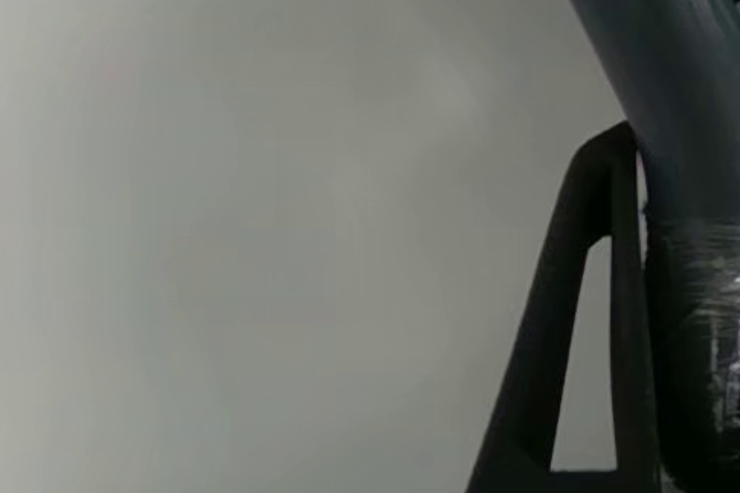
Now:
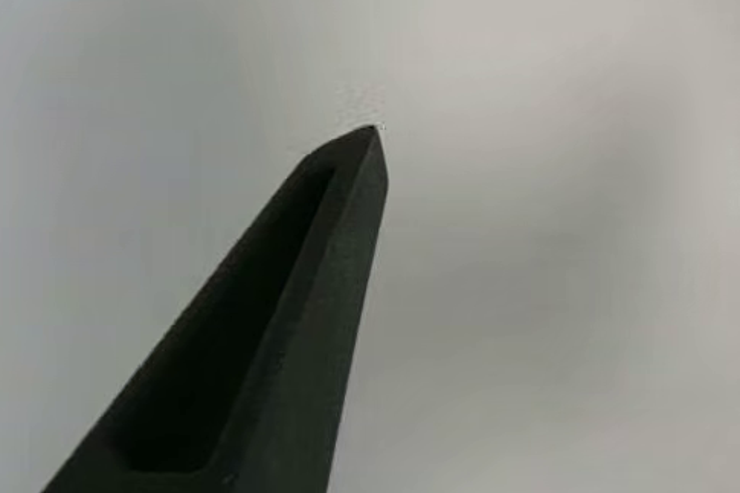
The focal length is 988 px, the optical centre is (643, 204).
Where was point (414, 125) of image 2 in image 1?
[101, 351]
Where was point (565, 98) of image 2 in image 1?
[296, 315]
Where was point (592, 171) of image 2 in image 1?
[332, 420]
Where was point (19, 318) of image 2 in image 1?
out of view
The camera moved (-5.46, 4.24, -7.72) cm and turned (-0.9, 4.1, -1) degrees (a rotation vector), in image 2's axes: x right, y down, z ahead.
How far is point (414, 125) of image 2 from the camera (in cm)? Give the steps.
Match in image 1: (101, 351)
Lens distortion: small
Without the rotation = (101, 351) rotated by (0.9, -4.1, 1) degrees = (4, 331)
Disparity in x = 4 − 414 = -410 px
Pixels from centre = 4 − 643 = -639 px
Depth = (focal length × move right − pixels from centre × move ahead) / disparity = (988 × (-5.46) − (-639) × (-7.72)) / (-410) = (-5394.48 − 4933.08) / (-410) = -10327.56 / (-410) = 25.2 cm
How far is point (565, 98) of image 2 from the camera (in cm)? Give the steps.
Match in image 1: (296, 315)
Lens distortion: small
Without the rotation = (296, 315) rotated by (0.9, -4.1, 1) degrees = (213, 295)
Disparity in x = 213 − 565 = -352 px
Pixels from centre = 213 − 643 = -430 px
Depth = (focal length × move right − pixels from centre × move ahead) / disparity = (988 × (-5.46) − (-430) × (-7.72)) / (-352) = (-5394.48 − 3319.6) / (-352) = -8714.08 / (-352) = 24.8 cm
